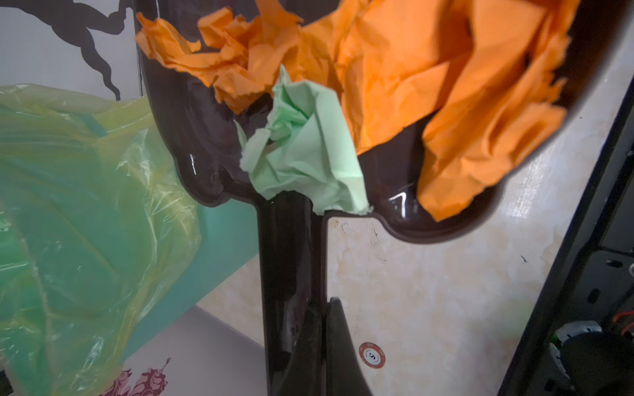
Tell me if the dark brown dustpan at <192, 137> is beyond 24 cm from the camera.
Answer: no
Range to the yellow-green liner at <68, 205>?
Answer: 13.2 cm
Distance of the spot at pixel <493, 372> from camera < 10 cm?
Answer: no
